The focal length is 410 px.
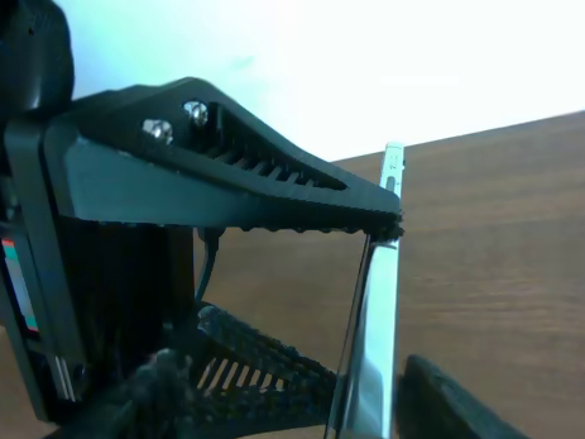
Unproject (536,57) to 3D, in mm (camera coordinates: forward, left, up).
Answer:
(390, -234, 155)

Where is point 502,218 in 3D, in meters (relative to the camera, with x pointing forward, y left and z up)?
(0.369, -0.190, 0.001)

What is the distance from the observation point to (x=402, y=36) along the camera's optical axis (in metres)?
0.419

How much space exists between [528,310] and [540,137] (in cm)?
20.7

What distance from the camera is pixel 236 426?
132 mm

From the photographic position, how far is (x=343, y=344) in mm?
358

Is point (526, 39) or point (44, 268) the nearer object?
point (44, 268)

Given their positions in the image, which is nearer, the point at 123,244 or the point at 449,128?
the point at 123,244

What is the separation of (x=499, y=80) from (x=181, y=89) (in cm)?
40.3

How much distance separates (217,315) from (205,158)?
9.6 cm

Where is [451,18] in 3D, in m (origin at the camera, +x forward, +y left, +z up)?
(0.391, -0.153, 0.193)

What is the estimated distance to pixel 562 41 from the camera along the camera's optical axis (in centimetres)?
37.2

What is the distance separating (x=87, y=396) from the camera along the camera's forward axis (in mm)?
135

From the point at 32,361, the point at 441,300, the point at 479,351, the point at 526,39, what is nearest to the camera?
the point at 32,361

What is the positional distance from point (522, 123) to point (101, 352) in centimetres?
46.8

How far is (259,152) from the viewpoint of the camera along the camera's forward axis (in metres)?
0.120

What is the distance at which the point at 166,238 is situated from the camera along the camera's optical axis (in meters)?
0.143

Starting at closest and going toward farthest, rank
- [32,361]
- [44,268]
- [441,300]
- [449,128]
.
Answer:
[44,268] → [32,361] → [441,300] → [449,128]

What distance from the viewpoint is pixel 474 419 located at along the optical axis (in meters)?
0.063

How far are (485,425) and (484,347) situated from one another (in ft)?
0.875

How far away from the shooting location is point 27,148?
8.4cm

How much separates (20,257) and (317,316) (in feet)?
1.050

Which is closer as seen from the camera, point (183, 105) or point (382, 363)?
point (382, 363)
